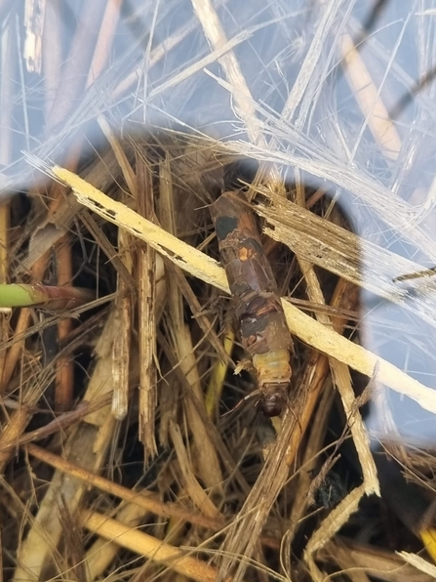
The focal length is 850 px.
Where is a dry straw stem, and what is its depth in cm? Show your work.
Pixel: (342, 375)
Edges: (296, 170), (375, 492)
Span in the image = √((375 - 296)² + (492 - 170)²) = 332 px
Real span ≈ 5.0 cm
Depth = focal length · real span / span in the image = 850 · 5.0 / 332 = 12.8 cm
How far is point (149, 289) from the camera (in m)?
0.136
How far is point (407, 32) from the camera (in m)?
0.130
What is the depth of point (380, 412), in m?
0.128
